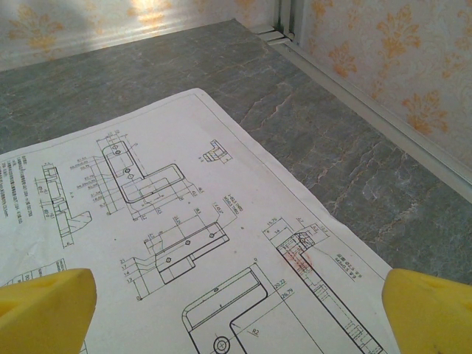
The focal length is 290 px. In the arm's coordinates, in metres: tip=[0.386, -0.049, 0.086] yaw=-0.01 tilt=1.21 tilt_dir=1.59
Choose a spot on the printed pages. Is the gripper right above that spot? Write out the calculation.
Printed pages: pixel (170, 222)
Spot straight below the gripper: (250, 341)
Error right in the image ≈ -0.053 m
Error up in the image ≈ 0.072 m
Image right, in the arm's axes = (cos(yaw), sin(yaw)) = (cos(-0.01), sin(-0.01)) = (1.000, -0.010)
Image up, in the arm's axes = (-sin(yaw), cos(yaw)) = (0.010, 1.000)
Move = error right × image right + error up × image up = -0.053 × (1.000, -0.010) + 0.072 × (0.010, 1.000) = (-0.052, 0.073) m
Target = tip + move = (0.386, -0.049) + (-0.052, 0.073) = (0.334, 0.024) m
Distance to move = √((-0.052)² + 0.073²) = 0.090 m
Lined up (within 0.02 m)? 0.090 ≥ 0.02, so no
